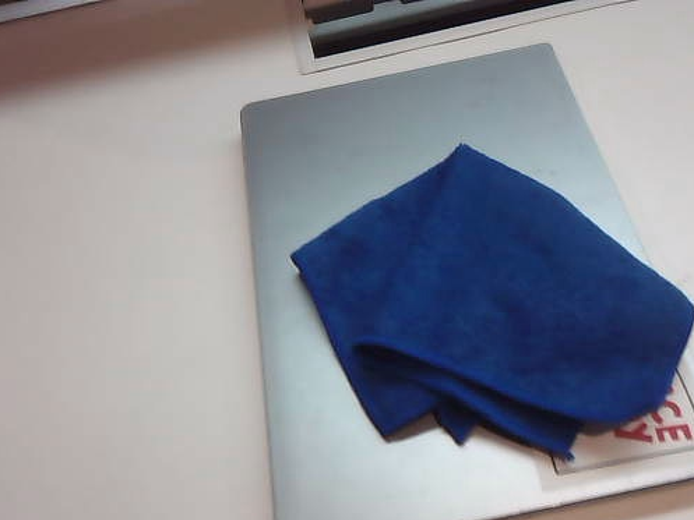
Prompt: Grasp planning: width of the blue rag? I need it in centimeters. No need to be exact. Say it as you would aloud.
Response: sixteen centimetres

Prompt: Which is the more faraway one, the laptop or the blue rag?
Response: the laptop

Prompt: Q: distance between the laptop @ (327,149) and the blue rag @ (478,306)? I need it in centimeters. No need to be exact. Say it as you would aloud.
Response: eighteen centimetres

